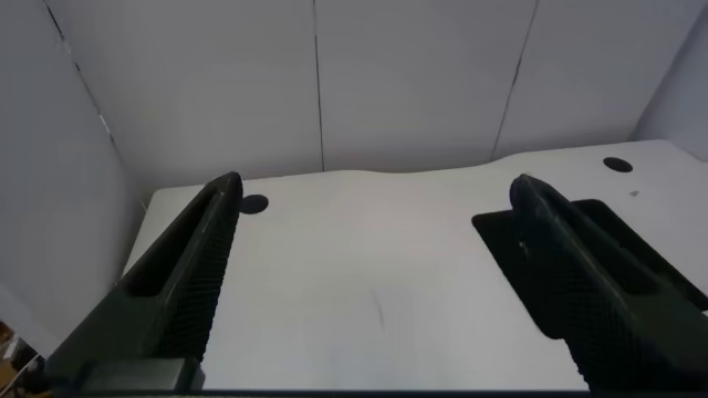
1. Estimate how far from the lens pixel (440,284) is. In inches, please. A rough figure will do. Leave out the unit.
22
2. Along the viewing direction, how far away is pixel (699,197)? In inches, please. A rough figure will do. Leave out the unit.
28
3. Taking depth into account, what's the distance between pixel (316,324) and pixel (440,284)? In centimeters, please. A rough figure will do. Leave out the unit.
20
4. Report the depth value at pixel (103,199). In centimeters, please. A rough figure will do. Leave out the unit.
59
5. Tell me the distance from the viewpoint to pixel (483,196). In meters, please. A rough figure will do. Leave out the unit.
0.71
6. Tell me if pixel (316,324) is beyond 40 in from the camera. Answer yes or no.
no
